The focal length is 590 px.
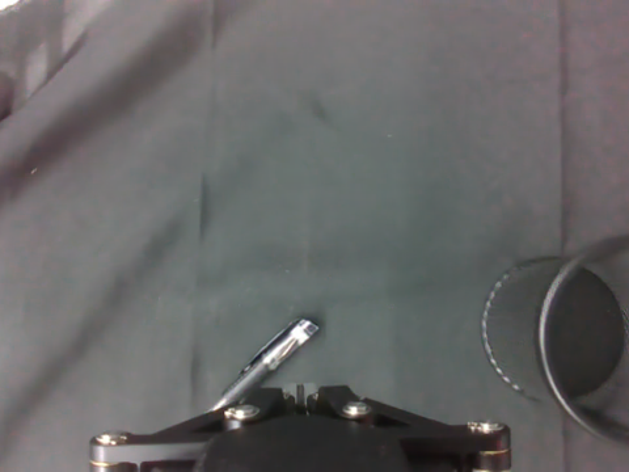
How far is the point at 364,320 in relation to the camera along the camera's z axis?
0.345 meters

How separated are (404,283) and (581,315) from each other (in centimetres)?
10.2

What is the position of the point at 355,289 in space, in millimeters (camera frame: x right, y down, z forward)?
(24, 31, 347)

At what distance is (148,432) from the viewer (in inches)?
13.28

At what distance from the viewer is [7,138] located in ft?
1.151

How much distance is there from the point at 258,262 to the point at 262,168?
0.057 meters

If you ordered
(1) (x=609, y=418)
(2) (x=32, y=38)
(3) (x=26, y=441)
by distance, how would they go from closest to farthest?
(1) (x=609, y=418) → (3) (x=26, y=441) → (2) (x=32, y=38)

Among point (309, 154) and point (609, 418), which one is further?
point (309, 154)

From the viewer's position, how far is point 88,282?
34.6cm

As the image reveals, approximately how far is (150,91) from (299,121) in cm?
9.2

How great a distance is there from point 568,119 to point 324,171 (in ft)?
0.494

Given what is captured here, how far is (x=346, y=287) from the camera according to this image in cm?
34.8

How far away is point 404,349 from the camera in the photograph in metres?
0.343

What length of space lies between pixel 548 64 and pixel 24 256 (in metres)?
0.334

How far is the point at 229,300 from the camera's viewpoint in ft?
1.136

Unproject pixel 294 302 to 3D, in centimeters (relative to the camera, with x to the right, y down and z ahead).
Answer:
(-1.2, 3.9, 34.6)

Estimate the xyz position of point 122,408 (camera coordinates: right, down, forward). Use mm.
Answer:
(-109, 98, 339)

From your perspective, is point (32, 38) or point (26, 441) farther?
point (32, 38)

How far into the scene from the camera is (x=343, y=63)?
14.27 inches

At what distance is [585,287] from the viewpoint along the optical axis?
0.345 m

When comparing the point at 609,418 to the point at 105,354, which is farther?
the point at 105,354

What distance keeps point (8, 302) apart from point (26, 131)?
0.330 feet

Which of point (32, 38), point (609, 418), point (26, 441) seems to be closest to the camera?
point (609, 418)
